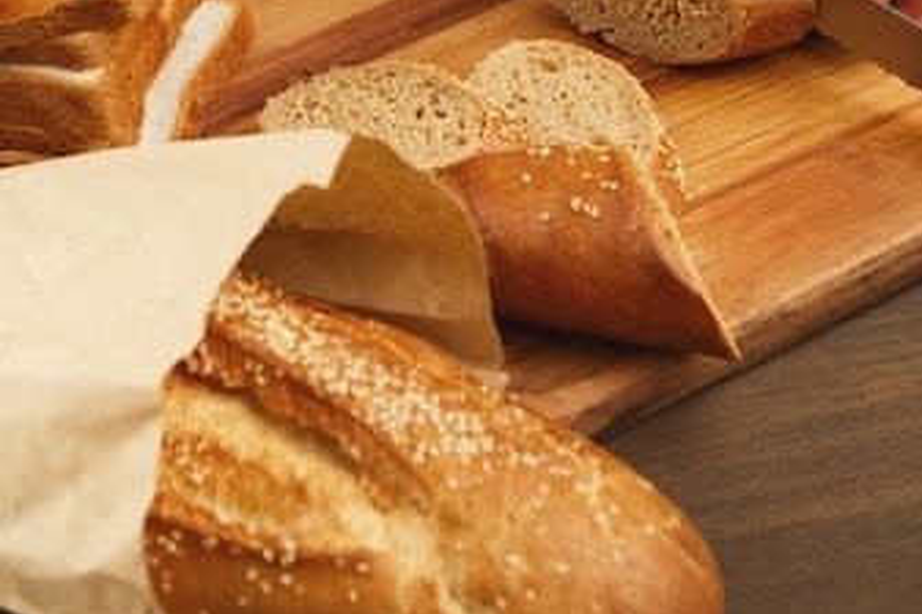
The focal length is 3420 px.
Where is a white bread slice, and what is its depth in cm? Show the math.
Pixel: (196, 69)
Edges: (152, 143), (237, 1)
Size in the image = √((237 - 152)² + (143 - 1)²) = 165 px
Real size ≈ 6.1 cm
Depth = focal length × real size / size in the image = 3420 × 6.1 / 165 = 126.4 cm
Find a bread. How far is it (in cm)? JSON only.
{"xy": [404, 533], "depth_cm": 98.3}
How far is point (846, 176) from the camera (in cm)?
118.9
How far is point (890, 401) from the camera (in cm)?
107.4
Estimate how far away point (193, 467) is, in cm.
100.1
